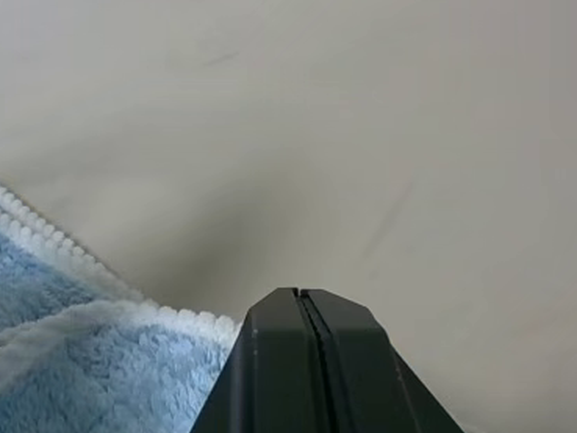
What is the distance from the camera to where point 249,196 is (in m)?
0.20

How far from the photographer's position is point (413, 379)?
7.0 cm

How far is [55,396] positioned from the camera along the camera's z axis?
115mm

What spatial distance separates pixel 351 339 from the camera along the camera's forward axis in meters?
0.07

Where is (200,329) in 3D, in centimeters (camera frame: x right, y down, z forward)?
(-1.8, 2.3, 12.4)

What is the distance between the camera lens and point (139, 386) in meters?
0.11

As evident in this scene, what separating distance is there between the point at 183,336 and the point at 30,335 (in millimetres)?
32

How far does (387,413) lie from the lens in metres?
0.07

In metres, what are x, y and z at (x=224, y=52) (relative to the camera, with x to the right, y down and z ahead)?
(-0.029, -0.072, 0.273)

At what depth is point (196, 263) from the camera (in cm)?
17.2

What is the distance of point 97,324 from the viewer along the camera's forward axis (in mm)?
129

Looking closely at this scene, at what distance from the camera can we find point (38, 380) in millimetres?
117

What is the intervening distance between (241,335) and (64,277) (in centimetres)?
8.9

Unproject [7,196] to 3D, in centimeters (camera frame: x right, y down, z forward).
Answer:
(-9.3, -0.7, 19.6)
